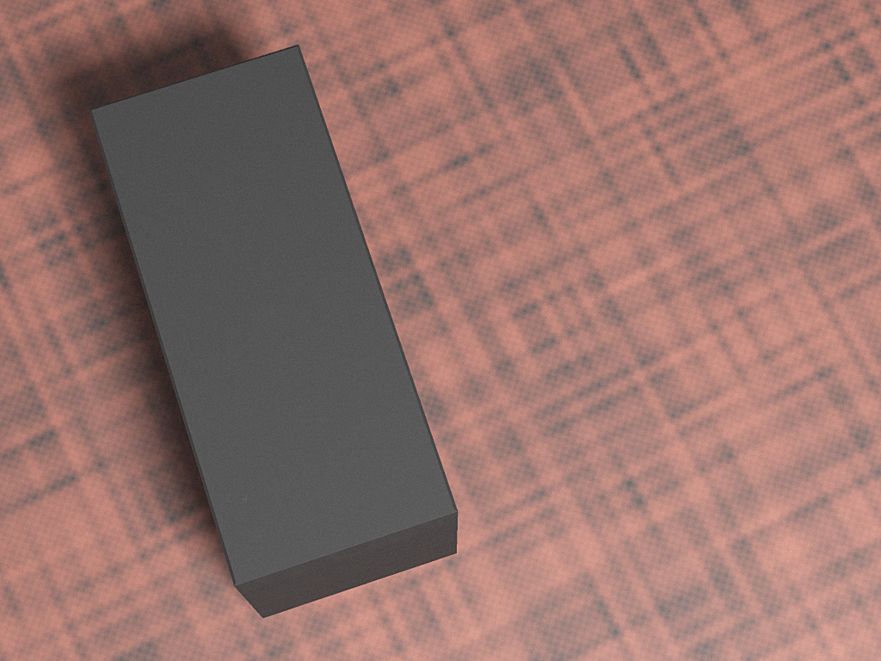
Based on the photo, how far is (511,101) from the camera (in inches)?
15.85

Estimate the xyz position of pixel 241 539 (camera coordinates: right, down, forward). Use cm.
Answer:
(-3.5, 3.7, 32.4)

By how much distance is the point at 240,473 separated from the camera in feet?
1.074

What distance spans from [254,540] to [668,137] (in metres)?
0.137

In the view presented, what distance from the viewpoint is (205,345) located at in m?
0.333

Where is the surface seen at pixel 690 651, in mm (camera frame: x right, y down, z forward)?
(50, 65, 372)

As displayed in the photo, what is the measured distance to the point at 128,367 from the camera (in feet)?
1.271

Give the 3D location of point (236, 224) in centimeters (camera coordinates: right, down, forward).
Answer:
(-3.8, -2.0, 33.9)

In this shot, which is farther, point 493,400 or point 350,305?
point 493,400

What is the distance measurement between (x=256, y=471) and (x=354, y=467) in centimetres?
1.7

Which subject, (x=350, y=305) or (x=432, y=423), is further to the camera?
(x=432, y=423)

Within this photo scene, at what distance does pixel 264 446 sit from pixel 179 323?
0.028m

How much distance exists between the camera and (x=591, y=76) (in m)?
0.404

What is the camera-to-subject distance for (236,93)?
0.346 meters

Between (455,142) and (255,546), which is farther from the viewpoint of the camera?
(455,142)

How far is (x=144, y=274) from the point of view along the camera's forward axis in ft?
1.106

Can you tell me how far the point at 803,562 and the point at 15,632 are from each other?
0.528ft

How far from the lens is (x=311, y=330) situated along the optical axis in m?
0.334

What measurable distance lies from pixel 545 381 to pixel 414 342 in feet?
0.094

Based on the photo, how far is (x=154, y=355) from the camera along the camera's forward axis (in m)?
0.388

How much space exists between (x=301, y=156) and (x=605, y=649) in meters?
0.117
